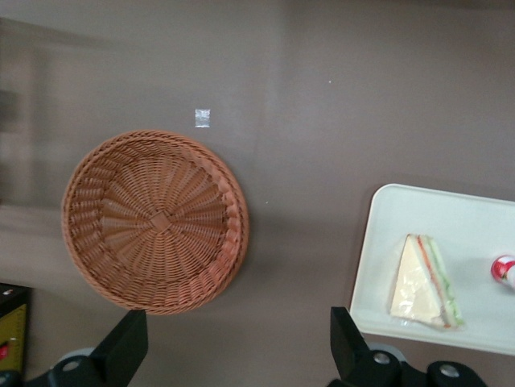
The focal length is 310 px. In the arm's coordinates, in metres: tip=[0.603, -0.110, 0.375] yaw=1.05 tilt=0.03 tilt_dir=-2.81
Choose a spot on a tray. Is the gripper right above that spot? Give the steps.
Tray: pixel (387, 242)
Going straight down, the gripper lands at: (257, 197)
Offset right in the image ≈ 0.224 m
Offset up in the image ≈ -0.078 m
Image right, in the arm's axes = (cos(yaw), sin(yaw)) = (cos(1.05), sin(1.05)) = (0.498, 0.867)
Image up, in the arm's axes = (-sin(yaw), cos(yaw)) = (-0.867, 0.498)
Move = offset right · image right + offset up · image up = 0.224 · (0.498, 0.867) + (-0.078) · (-0.867, 0.498) = (0.179, 0.155) m
New position = tip + move = (0.603, -0.110) + (0.179, 0.155) = (0.782, 0.045) m
Length of the move = √(0.179² + 0.155²) = 0.237 m
Lined up (within 0.02 m)? 0.237 ≥ 0.02, so no
